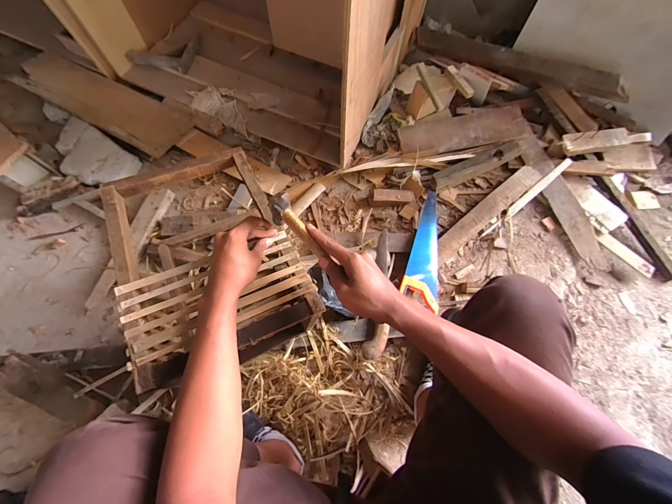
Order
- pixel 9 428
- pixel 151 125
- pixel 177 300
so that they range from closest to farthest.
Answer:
pixel 177 300 → pixel 9 428 → pixel 151 125

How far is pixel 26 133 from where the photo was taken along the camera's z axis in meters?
1.030

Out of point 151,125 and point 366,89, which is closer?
point 366,89

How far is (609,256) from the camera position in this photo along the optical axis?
886 millimetres

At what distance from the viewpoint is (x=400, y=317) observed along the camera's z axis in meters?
0.360

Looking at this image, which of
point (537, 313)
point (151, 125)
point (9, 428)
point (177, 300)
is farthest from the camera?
point (151, 125)

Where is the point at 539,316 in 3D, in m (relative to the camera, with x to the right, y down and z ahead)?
(0.261, 0.082, 0.363)

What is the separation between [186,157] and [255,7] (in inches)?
36.33

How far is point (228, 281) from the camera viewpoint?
1.341ft

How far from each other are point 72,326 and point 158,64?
0.938m

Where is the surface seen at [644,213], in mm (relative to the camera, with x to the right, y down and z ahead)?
(1025, -127, 940)

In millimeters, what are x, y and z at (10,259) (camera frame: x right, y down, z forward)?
(-995, 24, 864)

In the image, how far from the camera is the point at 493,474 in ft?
1.162

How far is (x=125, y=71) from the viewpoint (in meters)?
1.049

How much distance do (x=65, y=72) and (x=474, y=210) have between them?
1.510 meters

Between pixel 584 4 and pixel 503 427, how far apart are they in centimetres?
137.6

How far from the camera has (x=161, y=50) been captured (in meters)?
1.116

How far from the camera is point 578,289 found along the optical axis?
867 millimetres

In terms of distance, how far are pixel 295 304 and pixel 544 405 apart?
0.343 metres

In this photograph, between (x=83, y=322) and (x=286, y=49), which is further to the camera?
(x=286, y=49)

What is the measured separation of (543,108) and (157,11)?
4.807ft

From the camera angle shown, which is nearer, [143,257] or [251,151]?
[143,257]

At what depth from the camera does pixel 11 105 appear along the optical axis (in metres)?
1.041
